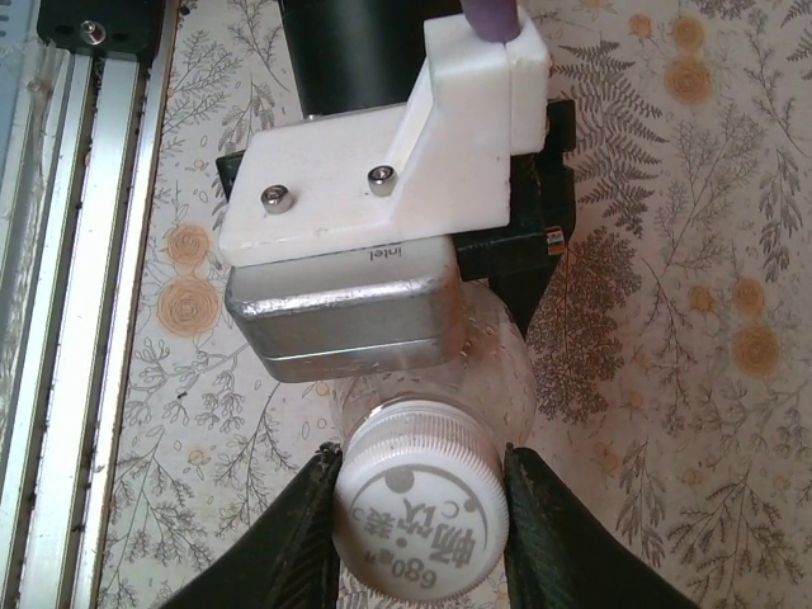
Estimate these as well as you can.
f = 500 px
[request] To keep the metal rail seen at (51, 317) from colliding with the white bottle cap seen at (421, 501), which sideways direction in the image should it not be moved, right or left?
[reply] right
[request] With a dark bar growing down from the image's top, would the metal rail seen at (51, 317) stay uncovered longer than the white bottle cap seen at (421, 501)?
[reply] no
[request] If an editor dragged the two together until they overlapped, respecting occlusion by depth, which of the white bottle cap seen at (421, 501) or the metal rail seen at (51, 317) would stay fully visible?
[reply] the white bottle cap
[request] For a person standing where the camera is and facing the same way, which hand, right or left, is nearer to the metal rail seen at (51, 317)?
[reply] left
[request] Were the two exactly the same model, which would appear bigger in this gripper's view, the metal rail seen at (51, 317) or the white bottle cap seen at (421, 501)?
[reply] the white bottle cap
